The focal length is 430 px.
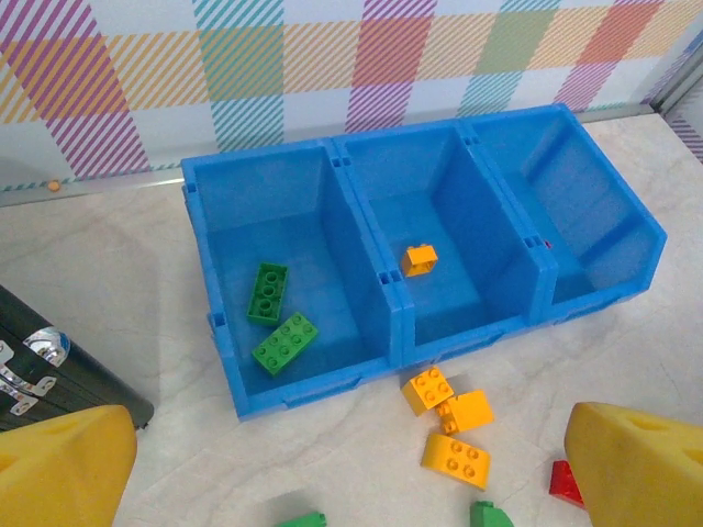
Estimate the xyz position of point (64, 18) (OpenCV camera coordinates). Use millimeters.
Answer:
(-251, -221, 381)

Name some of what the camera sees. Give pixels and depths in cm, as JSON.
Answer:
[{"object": "orange brick", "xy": [417, 260], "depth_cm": 48.4}, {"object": "black case", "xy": [44, 368], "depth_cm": 21.6}]

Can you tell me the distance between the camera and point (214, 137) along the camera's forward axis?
548 millimetres

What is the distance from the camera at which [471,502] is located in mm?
400

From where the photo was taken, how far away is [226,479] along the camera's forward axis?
38.4 cm

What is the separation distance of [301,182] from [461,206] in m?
0.187

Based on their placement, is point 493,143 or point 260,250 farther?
point 493,143

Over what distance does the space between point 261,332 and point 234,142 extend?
263 millimetres

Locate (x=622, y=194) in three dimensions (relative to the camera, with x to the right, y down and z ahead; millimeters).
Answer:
(307, -78, 474)

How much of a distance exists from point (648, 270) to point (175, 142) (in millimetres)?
569

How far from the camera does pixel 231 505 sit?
374mm

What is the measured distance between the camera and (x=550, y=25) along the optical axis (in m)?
0.557

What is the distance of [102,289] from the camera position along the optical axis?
455mm

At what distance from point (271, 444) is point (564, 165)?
1.554ft

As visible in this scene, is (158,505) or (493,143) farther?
(493,143)

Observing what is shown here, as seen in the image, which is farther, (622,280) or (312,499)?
(622,280)

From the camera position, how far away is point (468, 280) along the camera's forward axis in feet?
1.686

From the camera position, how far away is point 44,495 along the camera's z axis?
0.221 ft
